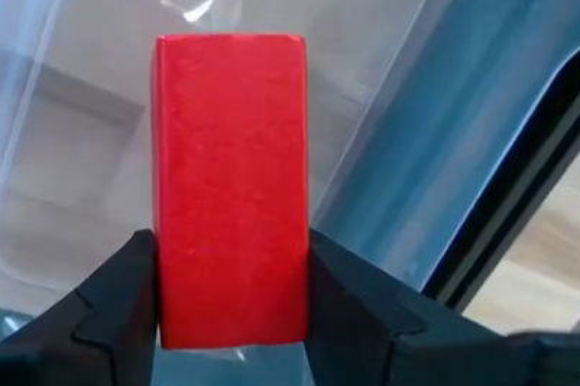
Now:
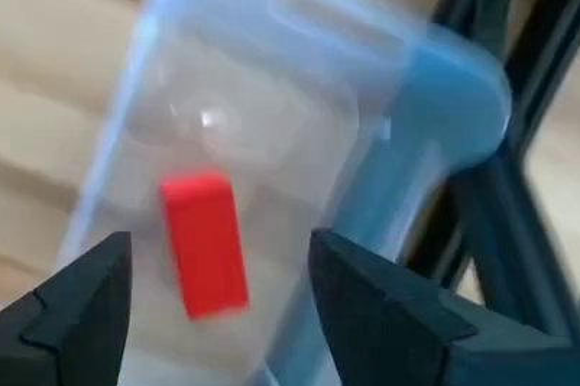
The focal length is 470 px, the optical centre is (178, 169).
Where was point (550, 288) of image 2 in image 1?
moved
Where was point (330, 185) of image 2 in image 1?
[389, 57]
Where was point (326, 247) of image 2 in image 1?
on the gripper
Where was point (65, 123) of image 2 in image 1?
out of view
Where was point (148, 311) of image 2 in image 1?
[124, 231]
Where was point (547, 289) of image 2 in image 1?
moved
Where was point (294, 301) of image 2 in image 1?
[323, 218]
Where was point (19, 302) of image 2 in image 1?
on the gripper
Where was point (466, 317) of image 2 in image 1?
on the gripper
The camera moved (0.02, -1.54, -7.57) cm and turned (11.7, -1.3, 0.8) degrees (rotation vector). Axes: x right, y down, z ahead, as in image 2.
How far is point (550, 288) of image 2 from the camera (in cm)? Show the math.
Same point in image 1: it moved, so can't triangulate
Estimated depth ≈ 15.1 cm
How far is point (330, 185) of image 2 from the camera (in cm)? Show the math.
Same point in image 1: (389, 57)
Lens distortion: small
Without the rotation = (389, 57) rotated by (-11.7, 1.3, -0.8) degrees = (395, 151)
Shift in x = 395 − 330 = 65 px
Pixels from centre = 395 − 178 = 217 px
Depth = (focal length × move right − pixels from centre × move ahead) ÷ shift = (470 × 0.02 − 217 × (-7.57)) ÷ 65 = (9.4 − (-1642.69)) ÷ 65 = 1652.09 ÷ 65 = 25.4 cm
